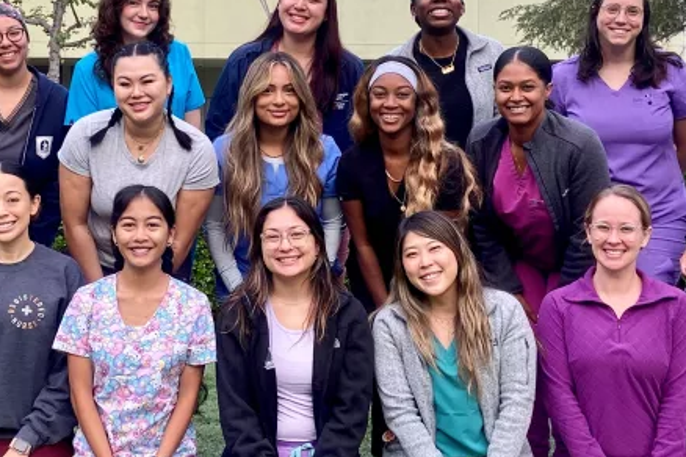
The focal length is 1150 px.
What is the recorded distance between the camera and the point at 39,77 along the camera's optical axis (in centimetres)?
489

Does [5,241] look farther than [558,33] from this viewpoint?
No

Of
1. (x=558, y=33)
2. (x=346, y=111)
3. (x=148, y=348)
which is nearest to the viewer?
(x=148, y=348)

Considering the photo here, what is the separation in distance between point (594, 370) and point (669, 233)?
81 cm

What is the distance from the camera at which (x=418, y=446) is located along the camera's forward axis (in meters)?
3.97

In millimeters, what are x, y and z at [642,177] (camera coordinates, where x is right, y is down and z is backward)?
(1176, -202, -4527)

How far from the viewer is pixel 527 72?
4.18 meters

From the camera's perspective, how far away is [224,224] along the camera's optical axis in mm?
4566

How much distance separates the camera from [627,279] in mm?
4081

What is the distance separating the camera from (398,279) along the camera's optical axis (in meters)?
4.09

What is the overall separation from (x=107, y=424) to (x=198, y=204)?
0.94 m

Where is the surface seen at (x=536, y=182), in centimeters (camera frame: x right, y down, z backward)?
(72, -17, -429)

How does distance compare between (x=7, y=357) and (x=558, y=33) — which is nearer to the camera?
(x=7, y=357)

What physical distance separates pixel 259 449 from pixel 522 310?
3.44 feet

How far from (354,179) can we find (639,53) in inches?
49.7

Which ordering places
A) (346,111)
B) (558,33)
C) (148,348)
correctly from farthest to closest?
1. (558,33)
2. (346,111)
3. (148,348)

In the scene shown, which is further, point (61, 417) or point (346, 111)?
point (346, 111)

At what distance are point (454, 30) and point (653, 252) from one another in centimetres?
122

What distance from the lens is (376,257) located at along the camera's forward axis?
449 centimetres

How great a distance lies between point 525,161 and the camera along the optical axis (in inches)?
170

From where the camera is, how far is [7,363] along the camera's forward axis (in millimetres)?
4008

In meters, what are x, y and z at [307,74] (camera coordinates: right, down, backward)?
(-0.15, -0.65, -4.83)

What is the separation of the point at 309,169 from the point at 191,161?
0.46 m
